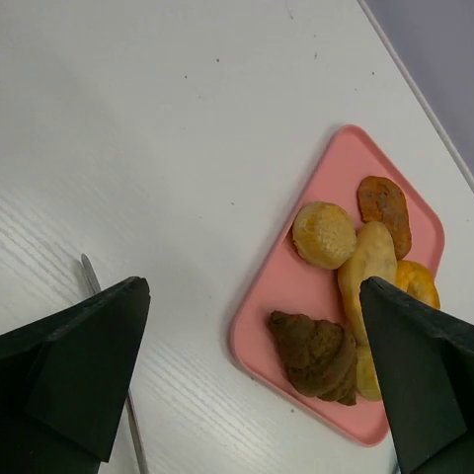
Operator: i need the depth for the pink tray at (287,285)
Use metres. Round it.
Robot: 0.37
Operator: Which way to the pink tray from the tool tip, left or right?
Robot: right
